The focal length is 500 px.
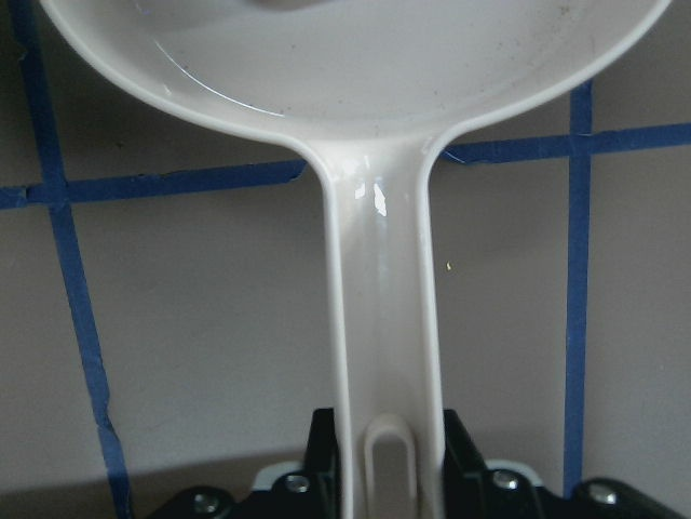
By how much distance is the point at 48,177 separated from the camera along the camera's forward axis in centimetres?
22.1

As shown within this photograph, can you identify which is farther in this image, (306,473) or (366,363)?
(366,363)

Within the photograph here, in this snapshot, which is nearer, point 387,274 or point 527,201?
point 387,274

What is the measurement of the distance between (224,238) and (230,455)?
0.111 m

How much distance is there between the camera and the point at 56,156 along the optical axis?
21.9 cm

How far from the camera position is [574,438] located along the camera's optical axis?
259 mm

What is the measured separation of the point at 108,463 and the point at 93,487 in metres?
0.017

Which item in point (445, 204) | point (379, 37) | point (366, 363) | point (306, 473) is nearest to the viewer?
point (306, 473)

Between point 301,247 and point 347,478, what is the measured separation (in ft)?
0.380

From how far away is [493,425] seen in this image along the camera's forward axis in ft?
0.839

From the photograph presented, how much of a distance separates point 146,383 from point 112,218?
0.081m

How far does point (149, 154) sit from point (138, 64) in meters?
0.053

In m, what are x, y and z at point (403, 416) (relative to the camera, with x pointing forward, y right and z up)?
(0.146, 0.016, -0.046)

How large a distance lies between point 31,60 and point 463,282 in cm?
21.3

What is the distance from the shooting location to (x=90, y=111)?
0.707ft

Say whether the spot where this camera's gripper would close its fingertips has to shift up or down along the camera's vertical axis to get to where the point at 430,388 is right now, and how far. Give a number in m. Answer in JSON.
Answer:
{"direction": "up", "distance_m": 0.021}

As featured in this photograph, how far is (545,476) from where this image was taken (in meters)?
0.263

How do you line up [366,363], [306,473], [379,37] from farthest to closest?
[379,37]
[366,363]
[306,473]

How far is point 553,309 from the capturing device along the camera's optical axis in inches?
9.58

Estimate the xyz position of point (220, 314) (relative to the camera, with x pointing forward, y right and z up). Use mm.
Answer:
(237, -60, -26)

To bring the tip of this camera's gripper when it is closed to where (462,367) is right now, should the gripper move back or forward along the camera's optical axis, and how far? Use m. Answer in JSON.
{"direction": "forward", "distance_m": 0.088}

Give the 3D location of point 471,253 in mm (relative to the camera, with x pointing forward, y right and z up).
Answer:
(236, 58, 3)

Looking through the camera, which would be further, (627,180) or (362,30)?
(627,180)

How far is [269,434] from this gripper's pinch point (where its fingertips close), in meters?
0.109

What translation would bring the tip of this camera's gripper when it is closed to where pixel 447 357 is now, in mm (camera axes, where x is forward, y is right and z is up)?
(87, 37, 10)

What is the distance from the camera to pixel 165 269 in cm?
23.2

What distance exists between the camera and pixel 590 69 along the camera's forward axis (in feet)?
0.498
